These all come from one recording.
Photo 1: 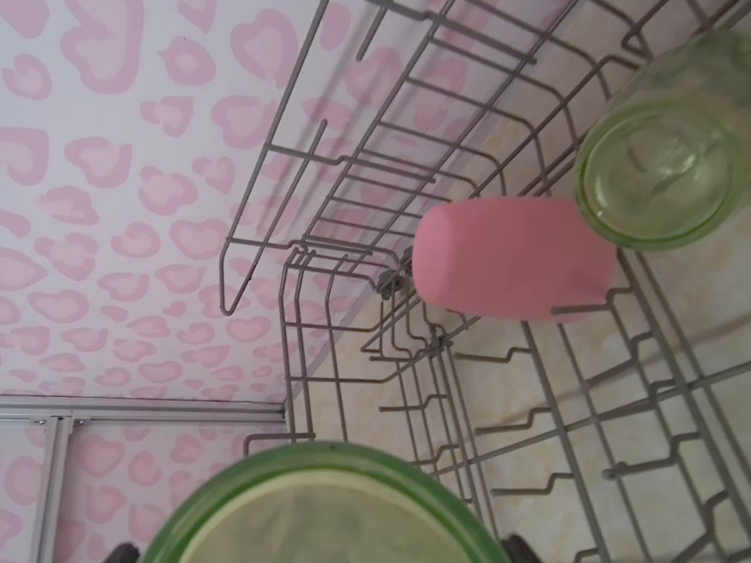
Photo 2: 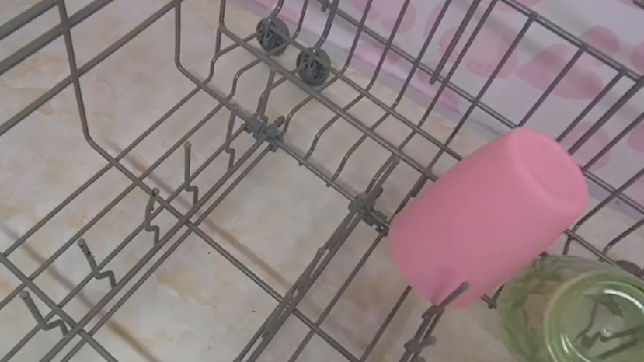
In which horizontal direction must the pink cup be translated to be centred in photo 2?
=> left
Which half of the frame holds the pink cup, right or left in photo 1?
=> right
